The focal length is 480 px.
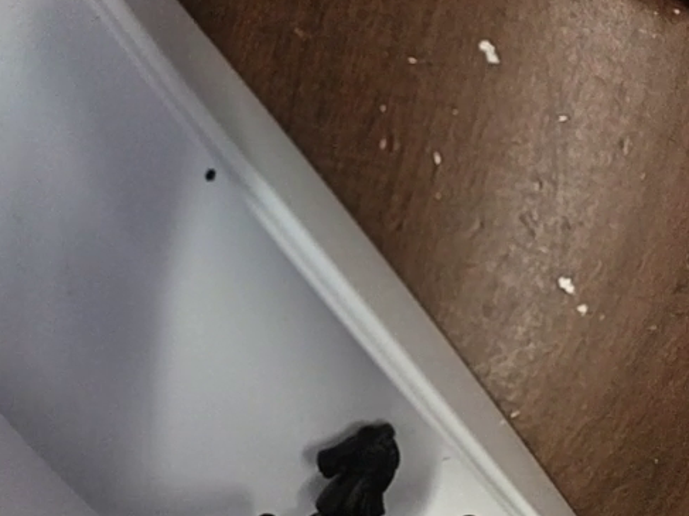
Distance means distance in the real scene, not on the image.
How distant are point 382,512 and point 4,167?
0.113 metres

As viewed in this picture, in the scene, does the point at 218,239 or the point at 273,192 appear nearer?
the point at 273,192

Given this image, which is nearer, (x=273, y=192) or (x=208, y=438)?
(x=273, y=192)

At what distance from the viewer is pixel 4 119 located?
84 millimetres

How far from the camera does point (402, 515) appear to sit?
4.07 inches

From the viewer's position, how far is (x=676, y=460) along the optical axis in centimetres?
10.4

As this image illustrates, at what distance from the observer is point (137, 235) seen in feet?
0.293

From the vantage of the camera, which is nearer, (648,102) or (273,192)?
(273,192)

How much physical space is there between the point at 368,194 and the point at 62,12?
76mm

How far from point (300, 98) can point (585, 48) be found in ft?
0.190

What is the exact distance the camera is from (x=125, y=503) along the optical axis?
0.105 meters

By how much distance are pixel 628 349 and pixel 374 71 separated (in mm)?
84

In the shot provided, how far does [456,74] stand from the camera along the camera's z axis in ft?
0.278

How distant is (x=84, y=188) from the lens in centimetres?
8.7

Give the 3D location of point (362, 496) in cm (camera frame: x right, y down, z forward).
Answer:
(0.4, 5.0, 9.2)

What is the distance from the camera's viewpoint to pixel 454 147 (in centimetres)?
8.8

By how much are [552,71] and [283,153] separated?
0.055m

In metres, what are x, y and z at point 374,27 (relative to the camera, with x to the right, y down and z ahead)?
(0.005, -0.044, 0.083)

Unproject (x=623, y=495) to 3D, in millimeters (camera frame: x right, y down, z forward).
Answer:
(78, 66, 106)

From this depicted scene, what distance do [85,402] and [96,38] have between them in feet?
0.265

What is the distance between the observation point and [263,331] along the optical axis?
3.67 inches
